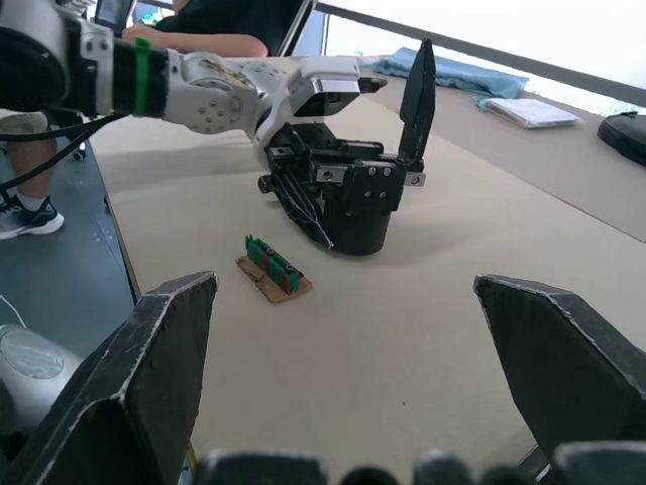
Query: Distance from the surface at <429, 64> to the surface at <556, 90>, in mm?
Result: 765 mm
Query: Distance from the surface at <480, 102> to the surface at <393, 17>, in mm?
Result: 660 mm
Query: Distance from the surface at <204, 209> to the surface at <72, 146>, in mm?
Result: 157 mm
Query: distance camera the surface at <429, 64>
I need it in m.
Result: 0.237 m
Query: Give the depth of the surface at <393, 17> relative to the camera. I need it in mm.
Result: 1122 mm
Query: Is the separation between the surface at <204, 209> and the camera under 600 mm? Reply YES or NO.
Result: YES
